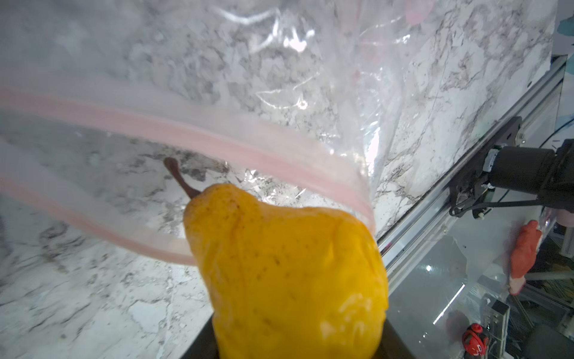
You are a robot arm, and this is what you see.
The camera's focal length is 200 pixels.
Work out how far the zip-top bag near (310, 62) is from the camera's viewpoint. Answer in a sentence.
From the viewpoint of this photo, the zip-top bag near (310, 62) is 16.3 cm away.
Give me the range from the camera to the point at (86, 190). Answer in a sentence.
Measured from the camera, the point at (86, 190) is 11.8 cm away.
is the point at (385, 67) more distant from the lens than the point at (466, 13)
no
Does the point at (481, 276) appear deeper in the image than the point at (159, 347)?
yes
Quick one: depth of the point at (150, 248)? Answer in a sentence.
The point at (150, 248) has a depth from the camera of 14.1 cm.
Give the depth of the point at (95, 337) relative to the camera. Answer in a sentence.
In camera coordinates, the point at (95, 337) has a depth of 13.8 cm.
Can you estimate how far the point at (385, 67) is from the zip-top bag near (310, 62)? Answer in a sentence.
Measured point to point, the zip-top bag near (310, 62) and the point at (385, 67) are 8.7 cm apart.
